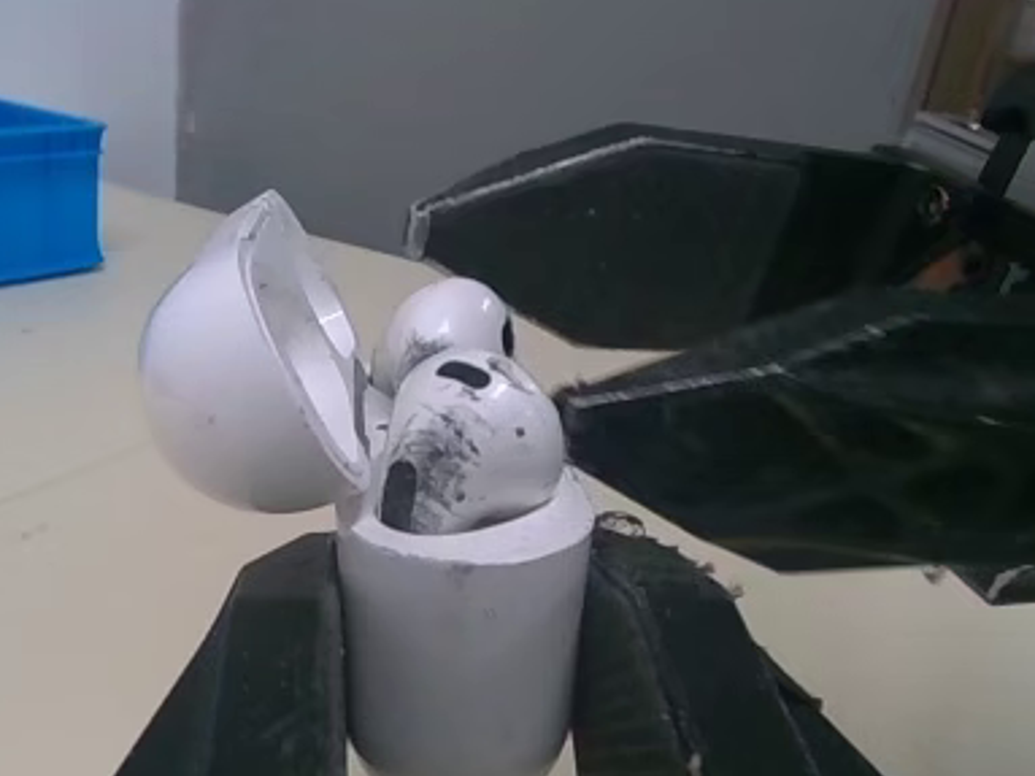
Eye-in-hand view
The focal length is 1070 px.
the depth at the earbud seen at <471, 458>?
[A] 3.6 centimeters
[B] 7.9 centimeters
B
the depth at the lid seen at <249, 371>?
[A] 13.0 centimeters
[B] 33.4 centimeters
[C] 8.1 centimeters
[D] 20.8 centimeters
C
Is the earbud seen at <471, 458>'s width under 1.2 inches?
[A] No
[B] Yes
B
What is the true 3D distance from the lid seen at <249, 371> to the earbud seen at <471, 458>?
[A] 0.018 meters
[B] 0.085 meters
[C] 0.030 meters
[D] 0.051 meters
A
